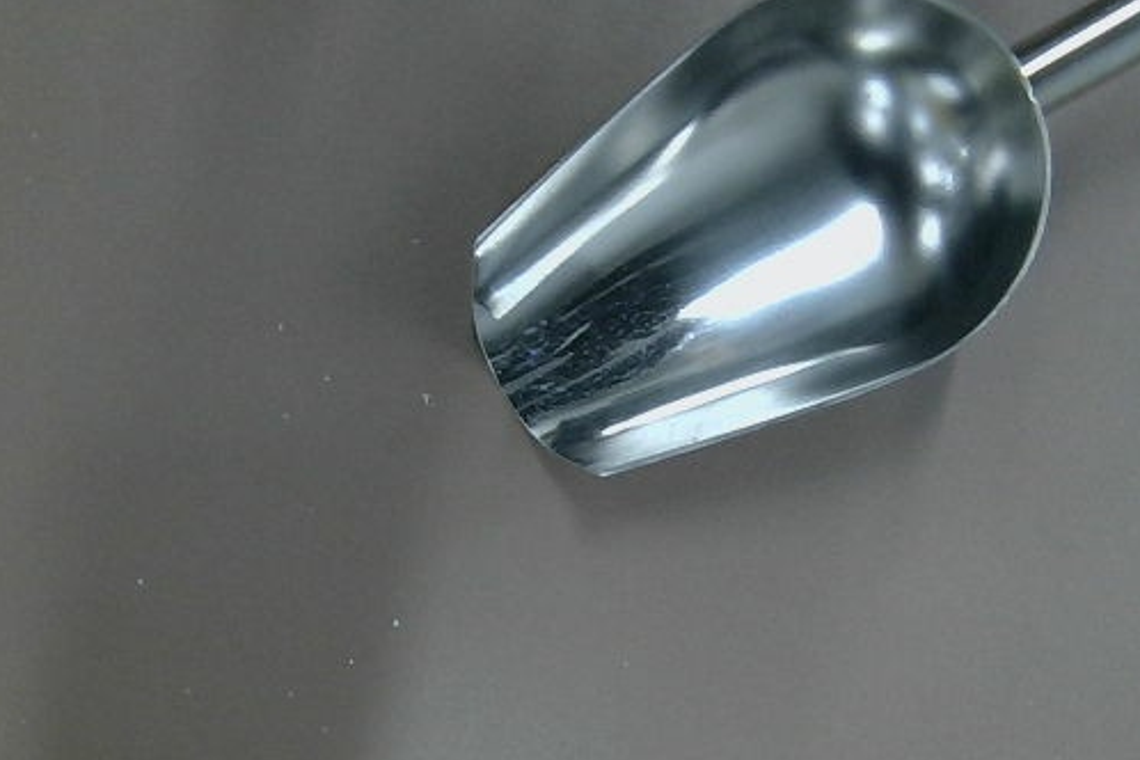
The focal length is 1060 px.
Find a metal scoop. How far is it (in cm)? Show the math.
Pixel: (772, 207)
Edge pixels: (756, 4), (1008, 292)
Size in pixels = sqrt((1008 - 756)**2 + (292 - 4)**2) = 383 px
Real size ~ 9.3 cm
Distance from the camera = focal length * real size / size in pixels = 1060 * 9.3 / 383 = 25.7 cm
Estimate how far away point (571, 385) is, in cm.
28.5
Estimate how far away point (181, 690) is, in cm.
29.3
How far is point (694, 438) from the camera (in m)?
0.281
